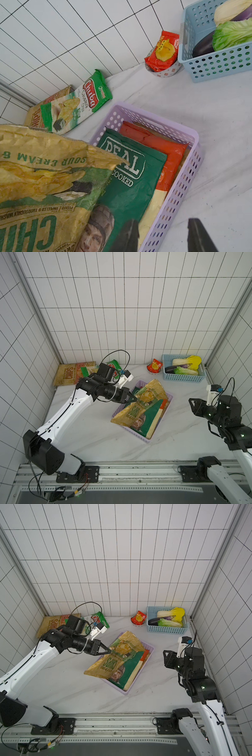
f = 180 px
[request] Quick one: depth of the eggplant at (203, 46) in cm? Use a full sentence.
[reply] Seen from the camera, the eggplant at (203, 46) lies at a depth of 41.7 centimetres.
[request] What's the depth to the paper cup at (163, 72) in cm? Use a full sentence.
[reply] Along the camera's viewing axis, the paper cup at (163, 72) is 46.7 centimetres out.
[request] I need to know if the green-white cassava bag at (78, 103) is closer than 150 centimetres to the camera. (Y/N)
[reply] Y
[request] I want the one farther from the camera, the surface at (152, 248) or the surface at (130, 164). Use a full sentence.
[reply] When the surface at (152, 248) and the surface at (130, 164) are compared by camera distance, the farther is the surface at (130, 164).
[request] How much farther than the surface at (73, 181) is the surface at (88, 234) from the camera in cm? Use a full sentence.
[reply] Along the depth axis, the surface at (88, 234) lies beyond the surface at (73, 181) by 5.1 centimetres.
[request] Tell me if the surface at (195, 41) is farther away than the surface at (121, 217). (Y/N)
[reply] Y
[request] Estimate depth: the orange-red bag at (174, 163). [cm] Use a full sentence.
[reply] As far as I can tell, the orange-red bag at (174, 163) is 32.0 centimetres from the camera.
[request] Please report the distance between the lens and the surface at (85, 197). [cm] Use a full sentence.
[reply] In camera coordinates, the surface at (85, 197) has a depth of 32.9 centimetres.
